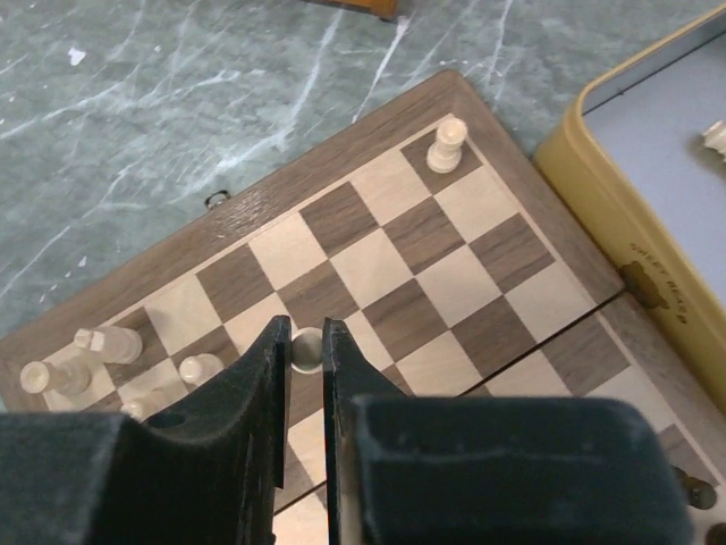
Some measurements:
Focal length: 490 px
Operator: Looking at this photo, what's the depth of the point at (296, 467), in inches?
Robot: 8.9 in.
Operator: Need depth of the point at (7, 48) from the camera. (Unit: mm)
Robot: 300 mm.
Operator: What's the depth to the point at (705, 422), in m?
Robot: 0.229 m.
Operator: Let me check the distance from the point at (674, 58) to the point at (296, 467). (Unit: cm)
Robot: 29.7 cm.
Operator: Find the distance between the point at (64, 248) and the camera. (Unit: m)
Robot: 0.274 m.
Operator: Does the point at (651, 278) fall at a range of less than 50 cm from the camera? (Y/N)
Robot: Y.
